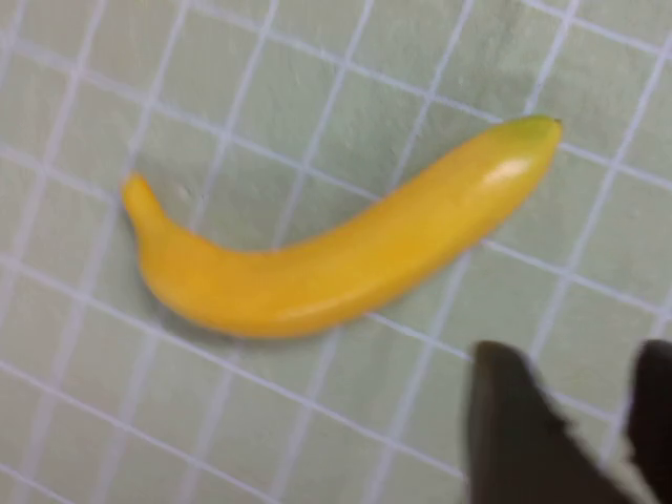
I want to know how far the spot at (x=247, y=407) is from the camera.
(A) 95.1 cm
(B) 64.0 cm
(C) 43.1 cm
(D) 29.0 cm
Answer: D
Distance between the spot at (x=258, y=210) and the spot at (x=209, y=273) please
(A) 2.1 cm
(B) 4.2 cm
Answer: B
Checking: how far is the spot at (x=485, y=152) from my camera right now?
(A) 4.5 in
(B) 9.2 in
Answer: B
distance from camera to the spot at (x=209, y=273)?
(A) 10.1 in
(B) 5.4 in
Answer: A
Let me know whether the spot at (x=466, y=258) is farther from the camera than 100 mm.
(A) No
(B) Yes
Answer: B
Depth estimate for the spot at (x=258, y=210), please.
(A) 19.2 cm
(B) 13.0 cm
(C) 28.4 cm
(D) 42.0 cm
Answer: C
